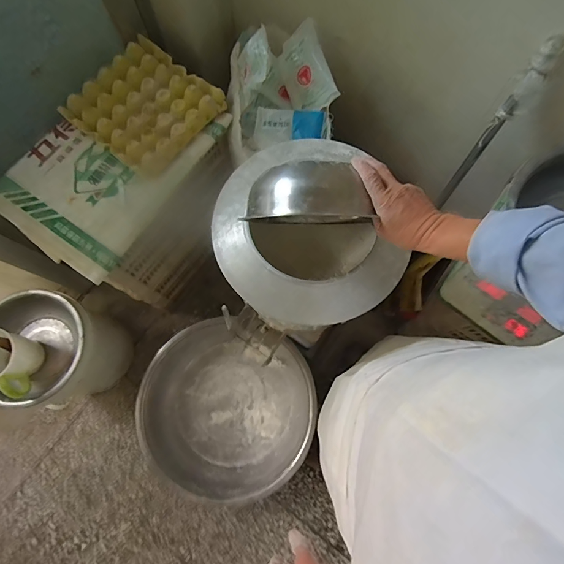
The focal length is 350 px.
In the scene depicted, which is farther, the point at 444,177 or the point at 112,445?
the point at 112,445

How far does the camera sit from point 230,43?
1.031m

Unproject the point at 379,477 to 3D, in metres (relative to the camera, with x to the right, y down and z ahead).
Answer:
(0.075, 0.150, 0.270)

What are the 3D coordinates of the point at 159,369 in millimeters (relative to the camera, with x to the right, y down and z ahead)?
(-407, 291, 1170)

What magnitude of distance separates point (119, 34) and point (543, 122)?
3.192 ft

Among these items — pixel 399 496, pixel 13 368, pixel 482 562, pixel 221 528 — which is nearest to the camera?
pixel 482 562

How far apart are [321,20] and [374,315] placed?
917 millimetres

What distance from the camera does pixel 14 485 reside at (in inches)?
48.33

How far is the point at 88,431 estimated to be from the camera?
1252 millimetres

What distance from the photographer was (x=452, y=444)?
22.8 cm

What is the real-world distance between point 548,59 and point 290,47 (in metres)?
0.520

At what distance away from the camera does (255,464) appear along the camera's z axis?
1.177 m

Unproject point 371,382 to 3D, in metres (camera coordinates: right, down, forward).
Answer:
(0.118, 0.133, 0.464)

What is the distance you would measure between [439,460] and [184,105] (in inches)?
35.03

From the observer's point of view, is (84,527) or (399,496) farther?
(84,527)

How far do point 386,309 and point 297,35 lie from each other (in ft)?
2.967

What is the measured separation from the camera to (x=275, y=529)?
3.781 feet

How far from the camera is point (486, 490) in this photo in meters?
0.186

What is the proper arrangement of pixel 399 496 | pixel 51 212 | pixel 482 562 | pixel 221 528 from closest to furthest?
1. pixel 482 562
2. pixel 399 496
3. pixel 51 212
4. pixel 221 528

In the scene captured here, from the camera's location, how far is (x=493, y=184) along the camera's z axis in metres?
0.807

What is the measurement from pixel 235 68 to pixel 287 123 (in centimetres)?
20.0

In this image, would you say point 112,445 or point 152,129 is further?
point 112,445

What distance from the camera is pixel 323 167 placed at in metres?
0.457
